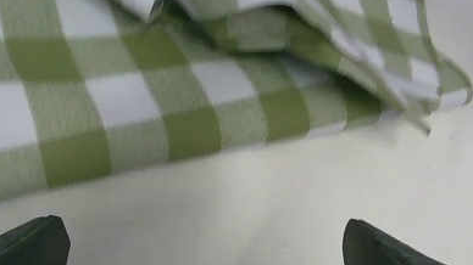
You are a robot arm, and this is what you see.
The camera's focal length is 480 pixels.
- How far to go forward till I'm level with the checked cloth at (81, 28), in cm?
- 9.5 cm
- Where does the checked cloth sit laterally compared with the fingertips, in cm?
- left: 5.2 cm
